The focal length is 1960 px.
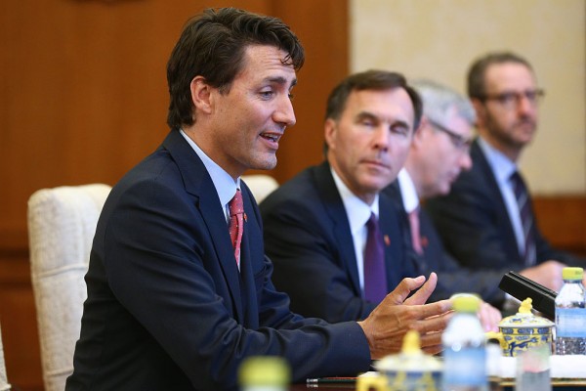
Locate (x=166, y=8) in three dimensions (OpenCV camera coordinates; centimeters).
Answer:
(-56, -82, 863)

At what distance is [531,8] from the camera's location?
34.6ft

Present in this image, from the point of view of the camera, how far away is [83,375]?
13.8 ft

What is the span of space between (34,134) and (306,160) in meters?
1.44

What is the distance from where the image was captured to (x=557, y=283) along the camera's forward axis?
296 inches

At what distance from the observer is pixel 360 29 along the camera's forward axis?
9680 millimetres

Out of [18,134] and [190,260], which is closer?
[190,260]

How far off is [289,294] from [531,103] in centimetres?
453

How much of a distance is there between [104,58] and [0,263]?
3.26 feet

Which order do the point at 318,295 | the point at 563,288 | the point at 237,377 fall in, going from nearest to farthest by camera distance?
the point at 237,377 < the point at 563,288 < the point at 318,295

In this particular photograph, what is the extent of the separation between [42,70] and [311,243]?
2612 mm

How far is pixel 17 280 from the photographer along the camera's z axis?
26.9 ft

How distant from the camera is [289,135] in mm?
9055

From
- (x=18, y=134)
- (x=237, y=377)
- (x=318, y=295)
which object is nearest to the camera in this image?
(x=237, y=377)

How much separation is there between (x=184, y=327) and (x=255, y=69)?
951 mm

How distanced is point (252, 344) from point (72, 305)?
4.56 ft

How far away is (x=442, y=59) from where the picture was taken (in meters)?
10.2

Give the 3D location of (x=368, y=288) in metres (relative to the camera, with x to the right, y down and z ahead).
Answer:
(0.24, 0.30, 6.26)

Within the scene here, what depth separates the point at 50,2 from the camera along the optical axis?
831 centimetres

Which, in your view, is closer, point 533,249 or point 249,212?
point 249,212

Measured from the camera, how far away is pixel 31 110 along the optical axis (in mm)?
8281

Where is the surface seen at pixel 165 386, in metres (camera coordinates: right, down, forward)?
(-0.27, 0.40, 4.09)

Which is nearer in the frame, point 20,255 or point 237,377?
point 237,377
